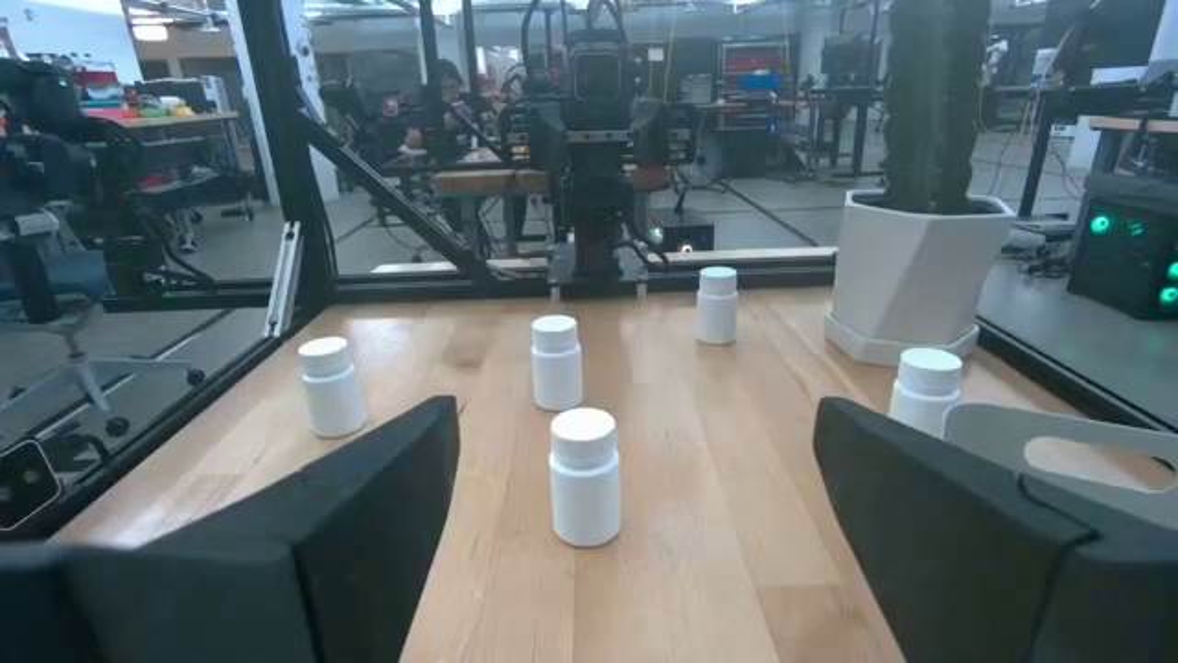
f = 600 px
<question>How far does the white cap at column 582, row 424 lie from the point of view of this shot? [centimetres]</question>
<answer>33.4 cm</answer>
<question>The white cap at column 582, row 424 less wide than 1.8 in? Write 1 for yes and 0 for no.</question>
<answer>1</answer>
